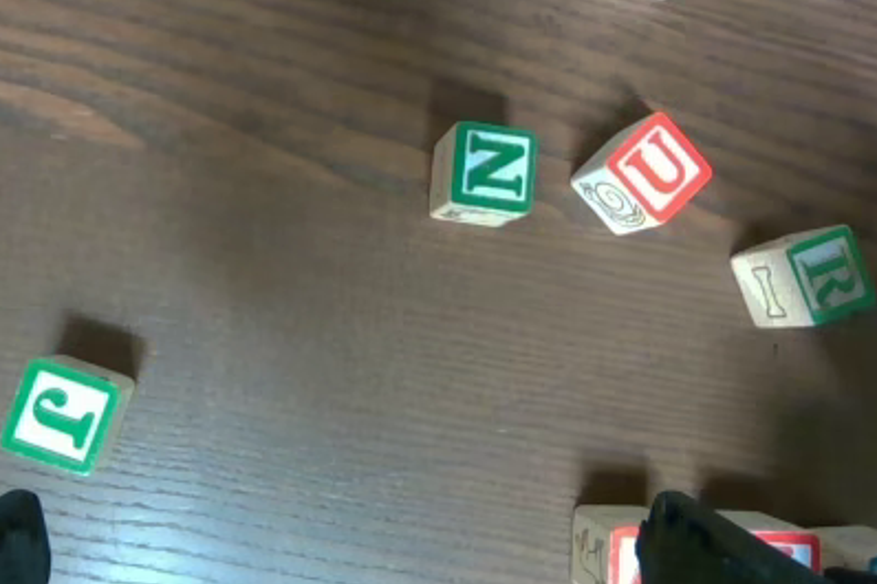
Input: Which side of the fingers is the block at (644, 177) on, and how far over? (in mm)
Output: For the block at (644, 177): 108 mm to the right.
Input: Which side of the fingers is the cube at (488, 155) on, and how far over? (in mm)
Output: For the cube at (488, 155): 51 mm to the right.
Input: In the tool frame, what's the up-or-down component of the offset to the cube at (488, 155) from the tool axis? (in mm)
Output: Estimate: 3 mm up.
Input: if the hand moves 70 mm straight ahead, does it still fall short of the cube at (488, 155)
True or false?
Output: true
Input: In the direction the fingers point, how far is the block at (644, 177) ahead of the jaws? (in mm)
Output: Roughly 170 mm.
